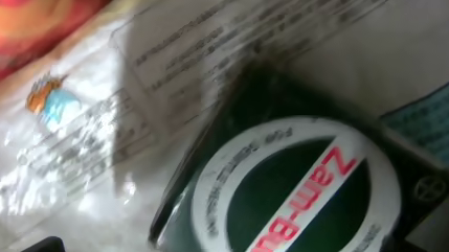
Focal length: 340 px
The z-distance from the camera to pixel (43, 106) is 10.4 centimeters.
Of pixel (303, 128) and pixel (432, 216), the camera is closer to pixel (303, 128).
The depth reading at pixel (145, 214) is 11.0 centimeters.
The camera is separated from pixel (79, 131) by 10.5 centimeters.
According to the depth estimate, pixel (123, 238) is 11.2 centimeters from the camera.
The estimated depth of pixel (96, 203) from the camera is 10.9 centimeters.
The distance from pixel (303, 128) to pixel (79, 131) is 6.8 centimeters.
